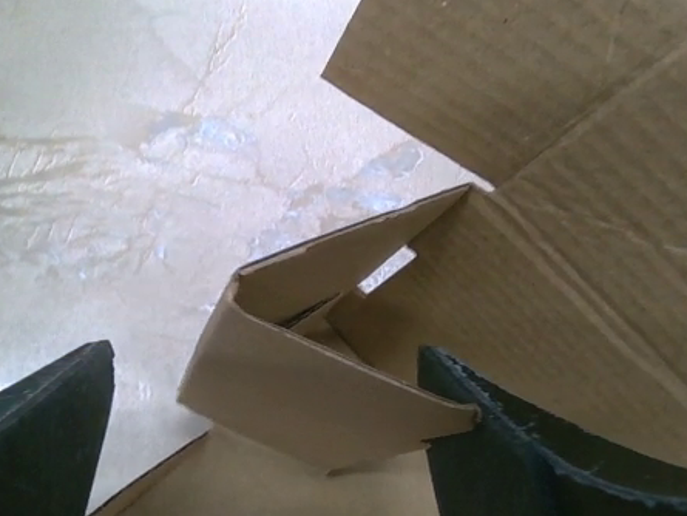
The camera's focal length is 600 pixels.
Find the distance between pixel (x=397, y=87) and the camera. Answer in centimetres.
11.1 centimetres.
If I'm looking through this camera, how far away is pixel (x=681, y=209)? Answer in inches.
4.0 inches.
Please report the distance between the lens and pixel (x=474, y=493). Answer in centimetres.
10.3 centimetres.
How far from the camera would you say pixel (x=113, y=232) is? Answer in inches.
9.0 inches.
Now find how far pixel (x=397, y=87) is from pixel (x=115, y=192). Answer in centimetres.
15.9 centimetres.
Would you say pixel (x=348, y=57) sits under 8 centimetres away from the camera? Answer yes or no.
No.
